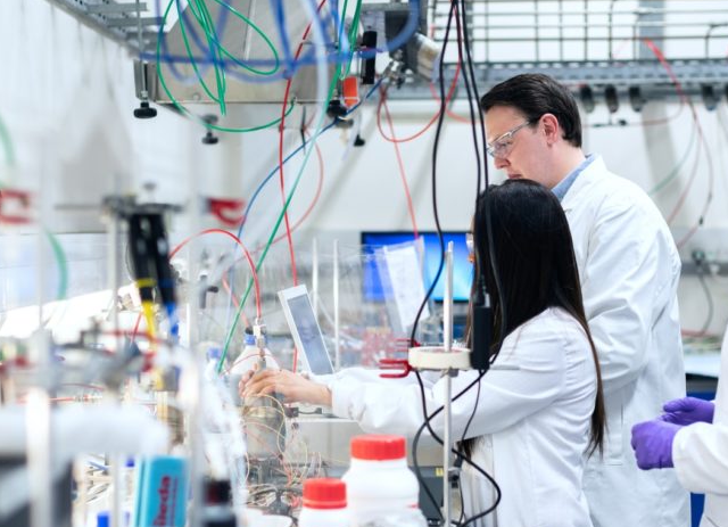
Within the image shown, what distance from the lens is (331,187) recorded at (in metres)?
4.05

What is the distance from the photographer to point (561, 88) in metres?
2.01

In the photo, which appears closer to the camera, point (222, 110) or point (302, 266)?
point (222, 110)

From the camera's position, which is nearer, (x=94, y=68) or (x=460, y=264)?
(x=94, y=68)

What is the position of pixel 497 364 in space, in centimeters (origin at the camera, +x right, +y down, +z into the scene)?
(20, 15, 150)

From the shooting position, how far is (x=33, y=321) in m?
1.76

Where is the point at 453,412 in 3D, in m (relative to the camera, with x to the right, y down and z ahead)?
(0.13, 0.22, 1.48)

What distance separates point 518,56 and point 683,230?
0.95 m

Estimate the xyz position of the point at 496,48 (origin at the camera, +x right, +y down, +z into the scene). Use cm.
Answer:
(53, -86, 397)

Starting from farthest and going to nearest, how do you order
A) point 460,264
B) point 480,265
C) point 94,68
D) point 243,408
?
point 460,264 → point 94,68 → point 243,408 → point 480,265

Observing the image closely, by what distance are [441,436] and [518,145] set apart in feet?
2.30

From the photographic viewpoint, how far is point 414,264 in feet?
8.14

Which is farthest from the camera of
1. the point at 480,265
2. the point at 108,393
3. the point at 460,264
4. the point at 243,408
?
the point at 460,264

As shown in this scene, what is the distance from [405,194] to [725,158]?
1.27m

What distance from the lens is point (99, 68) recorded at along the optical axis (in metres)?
2.40

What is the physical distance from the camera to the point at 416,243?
2.74 meters

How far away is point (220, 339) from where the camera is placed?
197cm

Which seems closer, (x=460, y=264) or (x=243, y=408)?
(x=243, y=408)

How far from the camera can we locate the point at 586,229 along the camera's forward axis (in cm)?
192

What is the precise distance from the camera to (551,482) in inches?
58.6

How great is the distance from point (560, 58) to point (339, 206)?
41.2 inches

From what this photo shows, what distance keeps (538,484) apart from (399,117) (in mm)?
2674

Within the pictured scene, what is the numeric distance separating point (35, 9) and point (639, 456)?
4.73ft
